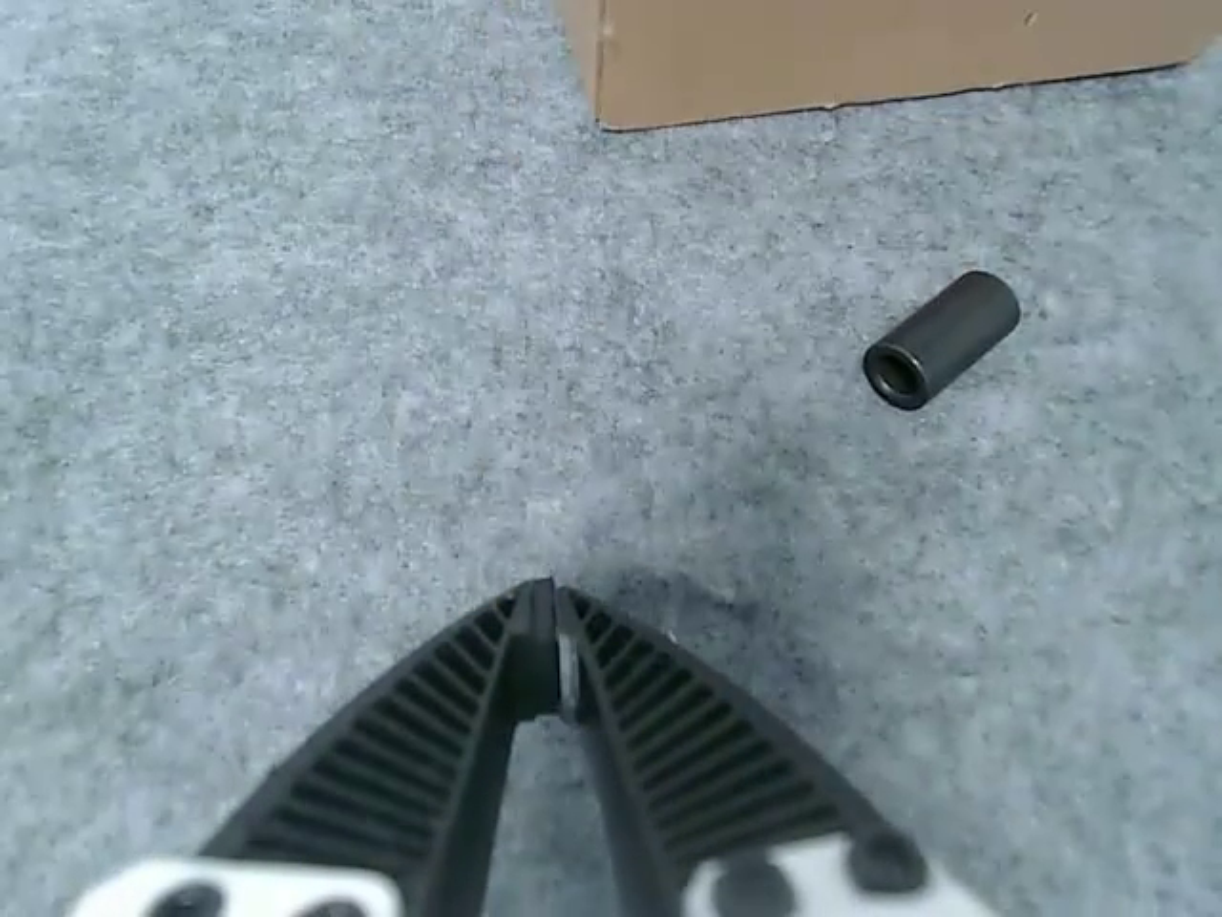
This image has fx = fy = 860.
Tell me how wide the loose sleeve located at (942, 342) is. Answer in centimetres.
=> About 1.7 centimetres, judging by the image.
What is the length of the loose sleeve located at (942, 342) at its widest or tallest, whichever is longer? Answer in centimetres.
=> Probably 3.8 centimetres.
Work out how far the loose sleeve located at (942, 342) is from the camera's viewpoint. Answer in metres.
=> Around 0.193 metres.
